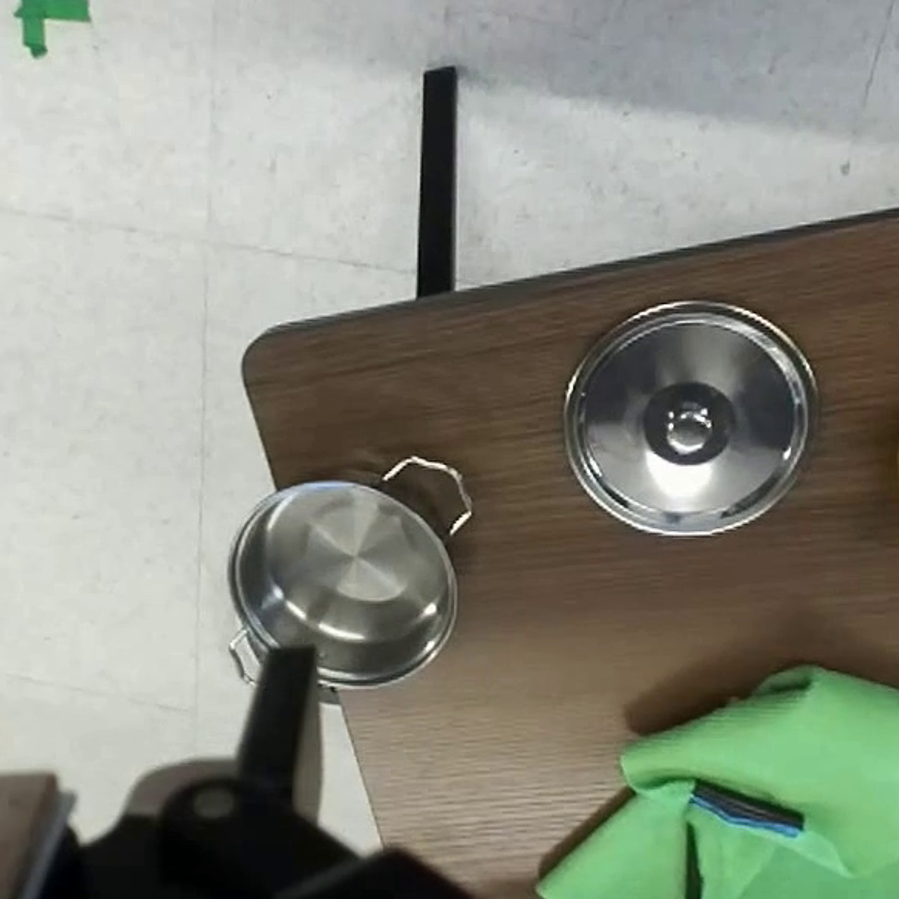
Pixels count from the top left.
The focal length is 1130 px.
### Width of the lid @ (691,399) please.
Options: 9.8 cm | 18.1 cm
9.8 cm

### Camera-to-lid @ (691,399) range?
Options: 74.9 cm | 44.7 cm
44.7 cm

